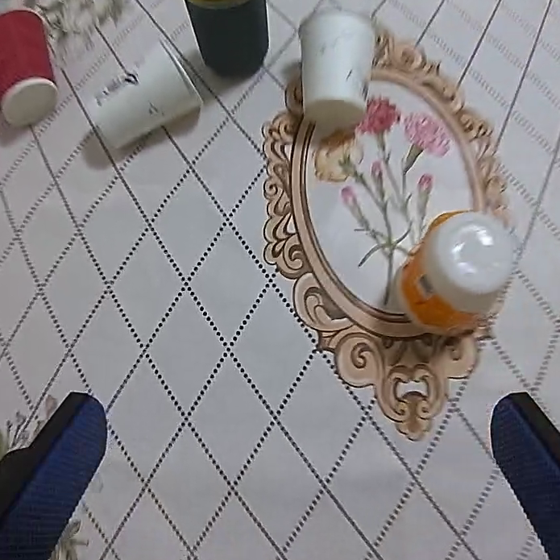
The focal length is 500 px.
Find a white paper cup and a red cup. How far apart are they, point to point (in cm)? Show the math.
White paper cup: at (334, 39), depth ≈ 38.5 cm
Red cup: at (12, 50), depth ≈ 39.6 cm
Difference in the image plane ≈ 30.9 cm
Depth difference = 39.6 - 38.5 = 1.1 cm
Total distance = √(difference in the image plane² + depth difference²) = √(30.9² + 1.1²) = 30.9 cm
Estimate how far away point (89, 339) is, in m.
0.369
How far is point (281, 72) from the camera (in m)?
0.449
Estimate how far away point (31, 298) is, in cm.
38.1
